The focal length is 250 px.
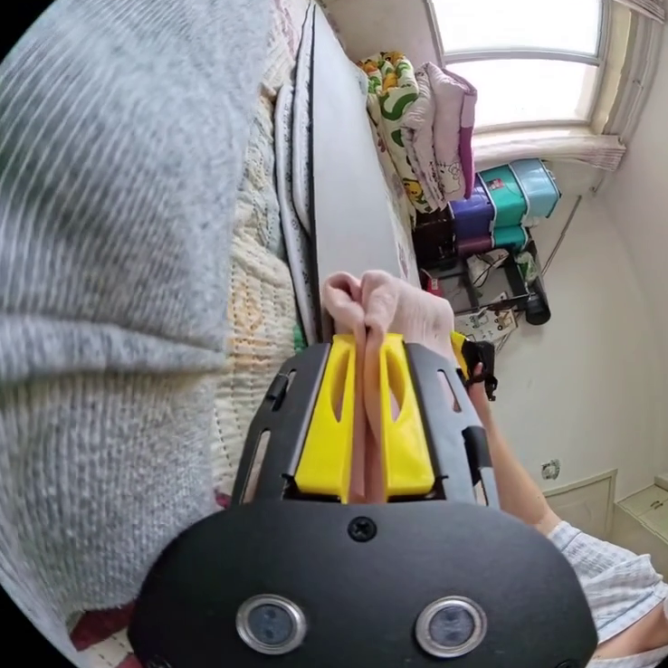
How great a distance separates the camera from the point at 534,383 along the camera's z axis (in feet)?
8.181

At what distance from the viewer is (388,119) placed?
1171mm

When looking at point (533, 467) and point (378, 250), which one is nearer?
point (378, 250)

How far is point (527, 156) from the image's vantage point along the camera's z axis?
6.056ft

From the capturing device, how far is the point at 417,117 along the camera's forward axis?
1066 mm

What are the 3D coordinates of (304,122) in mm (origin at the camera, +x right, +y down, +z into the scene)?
(-59, -337, 326)

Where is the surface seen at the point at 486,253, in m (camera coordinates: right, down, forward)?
(1.815, -0.974, 2.609)

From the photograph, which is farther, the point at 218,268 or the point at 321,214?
the point at 321,214

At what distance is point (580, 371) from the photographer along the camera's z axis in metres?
2.192

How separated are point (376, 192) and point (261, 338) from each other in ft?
2.344

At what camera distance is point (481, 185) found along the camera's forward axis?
213.4 cm

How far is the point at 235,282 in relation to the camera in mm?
206

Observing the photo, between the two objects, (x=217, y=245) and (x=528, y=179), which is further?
(x=528, y=179)

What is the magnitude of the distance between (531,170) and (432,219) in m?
1.376

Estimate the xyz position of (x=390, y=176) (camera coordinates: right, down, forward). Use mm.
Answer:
(339, -1010, 1421)

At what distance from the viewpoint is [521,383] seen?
101.42 inches

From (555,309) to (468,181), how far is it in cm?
220.8

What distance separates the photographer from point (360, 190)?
0.542m

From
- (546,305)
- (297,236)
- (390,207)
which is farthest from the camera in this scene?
(546,305)

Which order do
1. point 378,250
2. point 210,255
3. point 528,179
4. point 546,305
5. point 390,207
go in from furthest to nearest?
point 546,305, point 528,179, point 390,207, point 378,250, point 210,255

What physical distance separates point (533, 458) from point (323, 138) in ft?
12.141

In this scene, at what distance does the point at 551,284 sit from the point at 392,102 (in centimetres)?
302.0

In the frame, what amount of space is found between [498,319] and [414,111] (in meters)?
2.575
